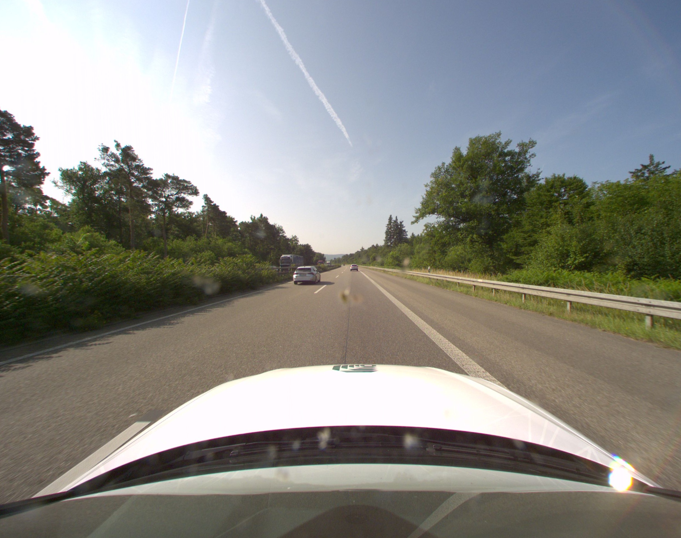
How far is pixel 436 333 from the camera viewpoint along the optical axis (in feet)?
19.5

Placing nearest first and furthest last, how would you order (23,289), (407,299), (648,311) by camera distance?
(648,311) → (23,289) → (407,299)

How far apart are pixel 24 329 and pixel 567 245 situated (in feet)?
58.2

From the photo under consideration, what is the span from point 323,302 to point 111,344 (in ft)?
22.5

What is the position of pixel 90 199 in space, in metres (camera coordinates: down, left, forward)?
(-12.83, 46.70, 51.80)

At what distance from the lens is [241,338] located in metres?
5.83

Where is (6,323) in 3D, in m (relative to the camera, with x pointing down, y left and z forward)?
(1.01, 6.26, 5.30)

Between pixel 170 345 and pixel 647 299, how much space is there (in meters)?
10.5

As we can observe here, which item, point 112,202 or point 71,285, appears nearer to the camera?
point 71,285

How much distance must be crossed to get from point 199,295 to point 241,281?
434 cm

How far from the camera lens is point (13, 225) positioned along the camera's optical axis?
1390 inches

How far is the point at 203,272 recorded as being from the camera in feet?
42.5

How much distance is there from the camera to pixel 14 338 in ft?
18.0

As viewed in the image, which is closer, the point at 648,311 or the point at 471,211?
the point at 648,311

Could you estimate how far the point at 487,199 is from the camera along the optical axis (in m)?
30.5

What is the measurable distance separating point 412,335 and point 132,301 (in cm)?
820

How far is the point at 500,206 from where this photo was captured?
28.9 meters

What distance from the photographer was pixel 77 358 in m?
4.73

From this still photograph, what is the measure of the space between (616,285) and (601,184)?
22.7m

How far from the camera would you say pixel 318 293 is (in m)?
14.9

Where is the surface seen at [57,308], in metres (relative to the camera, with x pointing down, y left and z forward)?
(0.88, 6.36, 6.31)

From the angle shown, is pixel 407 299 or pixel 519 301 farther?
pixel 407 299

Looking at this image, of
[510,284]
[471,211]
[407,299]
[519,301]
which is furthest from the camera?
[471,211]
